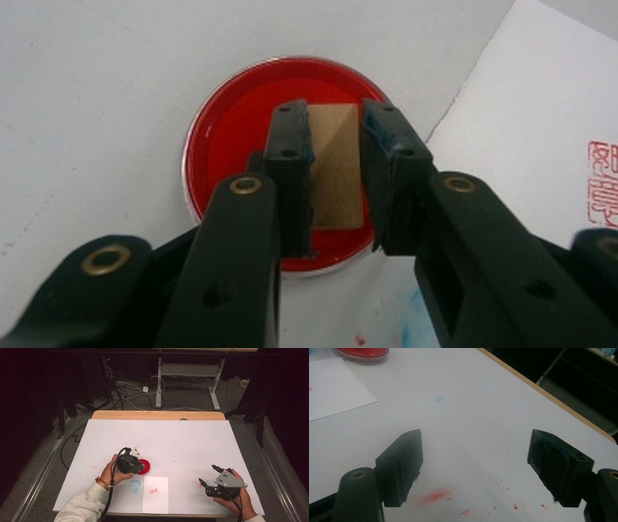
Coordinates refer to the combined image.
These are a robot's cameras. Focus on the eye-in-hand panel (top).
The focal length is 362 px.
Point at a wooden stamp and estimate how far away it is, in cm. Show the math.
Pixel: (333, 162)
Edges: (332, 103), (338, 229)
Span in pixels = sqrt((338 - 332)^2 + (229 - 103)^2) = 126 px
Actual span ≈ 3.6 cm
Depth = focal length * actual span / span in pixels = 362 * 3.6 / 126 = 10.3 cm
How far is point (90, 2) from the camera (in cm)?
15.5
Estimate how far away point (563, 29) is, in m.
0.15
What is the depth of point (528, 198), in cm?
13.4
